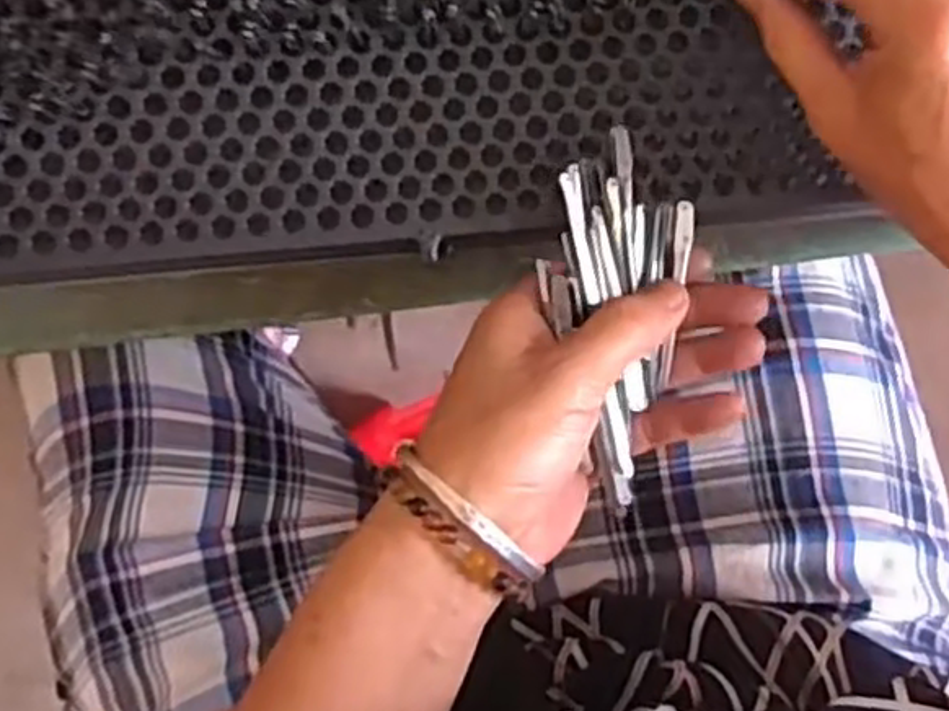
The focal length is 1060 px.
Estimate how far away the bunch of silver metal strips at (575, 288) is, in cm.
36.4
